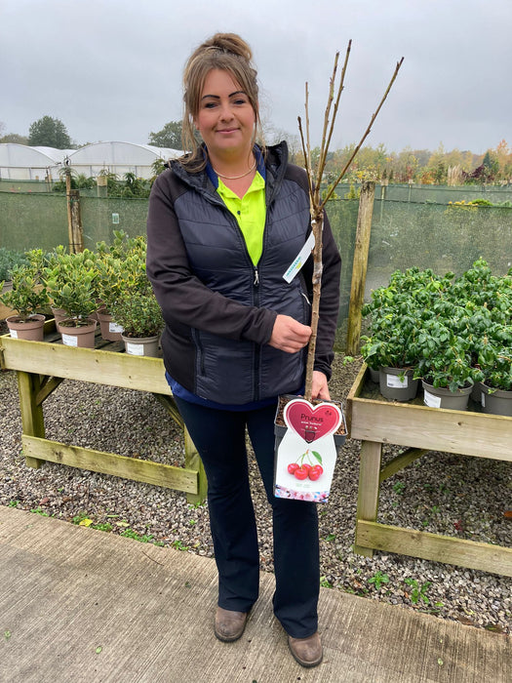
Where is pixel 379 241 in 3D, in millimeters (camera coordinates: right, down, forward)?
(1104, -891, 4609)

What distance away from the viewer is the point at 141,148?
2820cm

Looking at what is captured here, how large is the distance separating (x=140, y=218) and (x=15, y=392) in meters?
2.10

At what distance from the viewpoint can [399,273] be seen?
321cm

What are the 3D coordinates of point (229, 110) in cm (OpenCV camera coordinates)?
(-7, -61, 136)

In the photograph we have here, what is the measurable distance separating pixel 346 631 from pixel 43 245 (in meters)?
5.13

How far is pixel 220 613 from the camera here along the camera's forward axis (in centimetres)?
188

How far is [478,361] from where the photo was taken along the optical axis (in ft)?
6.77

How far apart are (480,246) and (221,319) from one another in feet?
11.9

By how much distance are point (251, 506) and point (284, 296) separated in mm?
790

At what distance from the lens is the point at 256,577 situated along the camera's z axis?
1.88 meters

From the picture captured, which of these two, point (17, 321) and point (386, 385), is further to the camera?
point (17, 321)

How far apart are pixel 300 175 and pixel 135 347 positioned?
1.40 m

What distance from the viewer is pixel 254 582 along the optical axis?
1876 millimetres

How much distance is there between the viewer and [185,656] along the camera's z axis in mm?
1782

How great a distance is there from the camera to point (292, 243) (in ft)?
4.79

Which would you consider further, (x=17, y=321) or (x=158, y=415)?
(x=158, y=415)

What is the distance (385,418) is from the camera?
2.07m

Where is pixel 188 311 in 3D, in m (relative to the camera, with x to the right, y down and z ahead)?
(-0.18, -0.08, 1.39)

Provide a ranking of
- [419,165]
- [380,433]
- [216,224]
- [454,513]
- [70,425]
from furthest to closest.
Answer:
1. [419,165]
2. [70,425]
3. [454,513]
4. [380,433]
5. [216,224]

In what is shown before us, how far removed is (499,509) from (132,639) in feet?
6.08

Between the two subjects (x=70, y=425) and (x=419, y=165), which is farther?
(x=419, y=165)

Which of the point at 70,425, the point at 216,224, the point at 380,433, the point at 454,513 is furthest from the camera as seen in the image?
the point at 70,425
